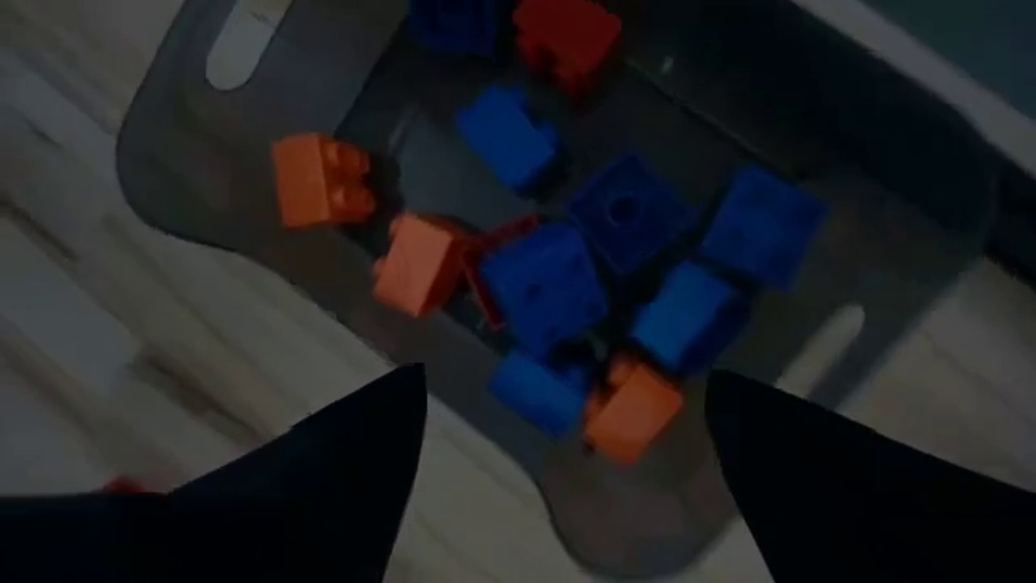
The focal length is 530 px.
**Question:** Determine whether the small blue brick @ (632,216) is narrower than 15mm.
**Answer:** No

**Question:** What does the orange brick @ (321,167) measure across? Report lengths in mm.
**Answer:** 32mm

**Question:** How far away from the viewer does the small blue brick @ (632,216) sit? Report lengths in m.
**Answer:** 0.177m

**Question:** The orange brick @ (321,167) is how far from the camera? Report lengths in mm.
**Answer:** 188mm

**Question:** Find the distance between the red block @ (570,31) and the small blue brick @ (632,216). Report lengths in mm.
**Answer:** 62mm

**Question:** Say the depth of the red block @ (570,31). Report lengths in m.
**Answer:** 0.168m

